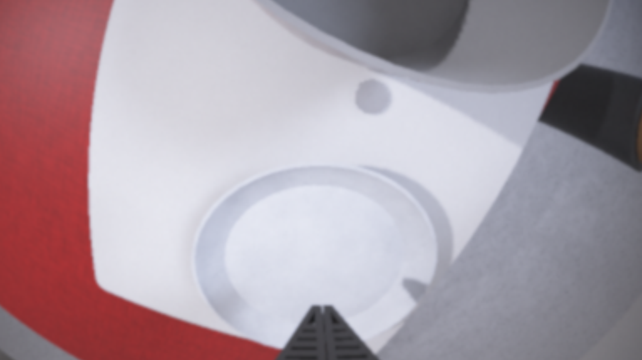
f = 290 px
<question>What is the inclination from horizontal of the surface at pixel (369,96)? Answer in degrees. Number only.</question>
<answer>0</answer>
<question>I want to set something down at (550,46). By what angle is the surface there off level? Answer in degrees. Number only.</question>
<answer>89</answer>
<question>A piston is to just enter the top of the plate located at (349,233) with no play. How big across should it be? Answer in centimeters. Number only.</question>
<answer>15.7</answer>
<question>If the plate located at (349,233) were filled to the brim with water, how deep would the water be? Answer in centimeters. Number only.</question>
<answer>1.4</answer>
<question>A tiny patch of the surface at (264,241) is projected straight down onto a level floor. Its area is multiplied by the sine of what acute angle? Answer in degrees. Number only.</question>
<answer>90</answer>
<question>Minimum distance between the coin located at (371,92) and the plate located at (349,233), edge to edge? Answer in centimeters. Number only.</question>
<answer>3.0</answer>
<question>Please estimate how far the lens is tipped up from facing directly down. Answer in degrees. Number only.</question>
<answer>24</answer>
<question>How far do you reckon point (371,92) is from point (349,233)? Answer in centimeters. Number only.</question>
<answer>8.6</answer>
